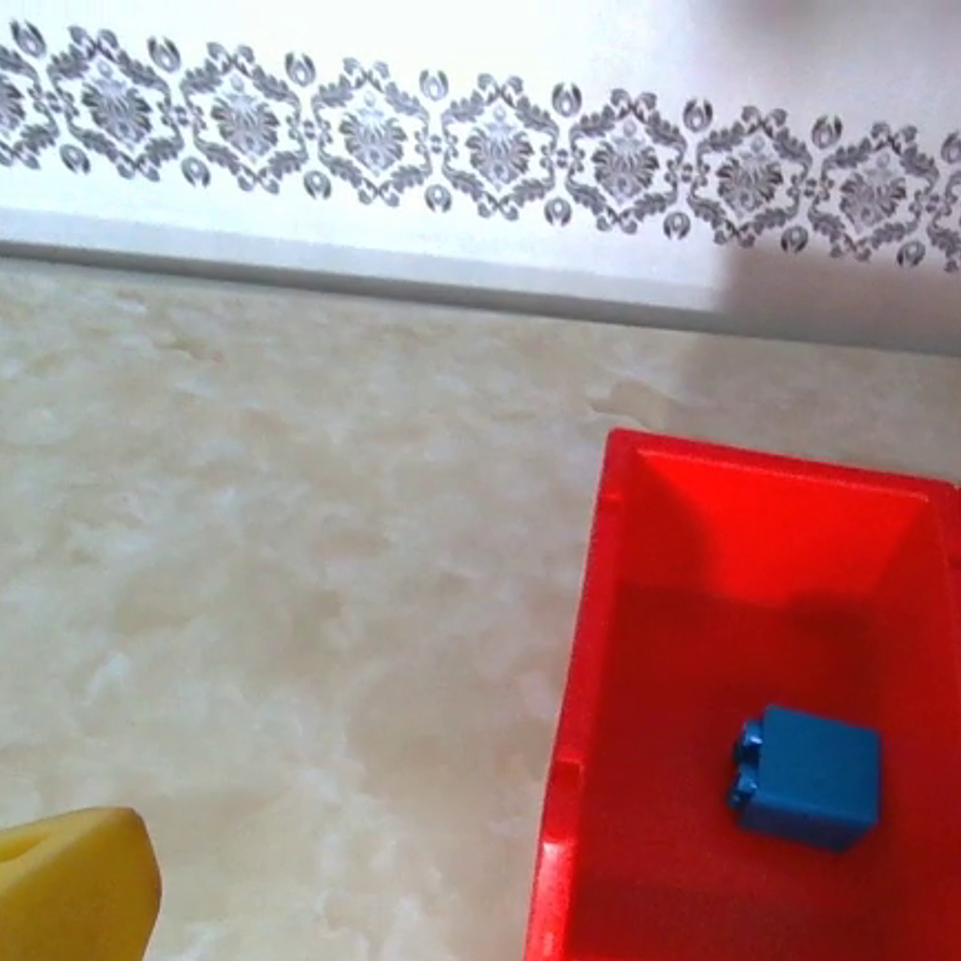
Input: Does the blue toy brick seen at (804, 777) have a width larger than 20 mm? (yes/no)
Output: yes
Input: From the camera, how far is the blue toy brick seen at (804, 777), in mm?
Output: 275 mm
